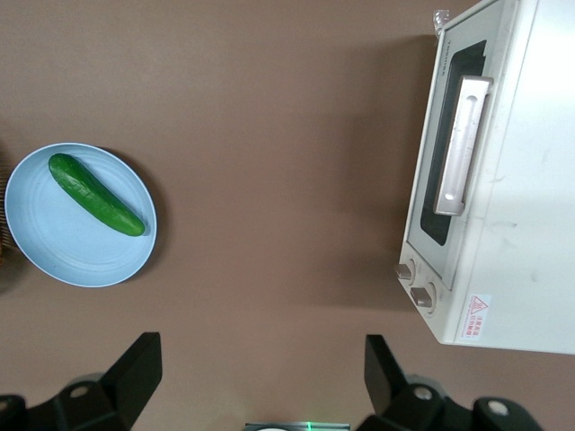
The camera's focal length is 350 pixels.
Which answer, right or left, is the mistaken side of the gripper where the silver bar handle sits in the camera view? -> Left
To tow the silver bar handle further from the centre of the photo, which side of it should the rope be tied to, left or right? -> Right
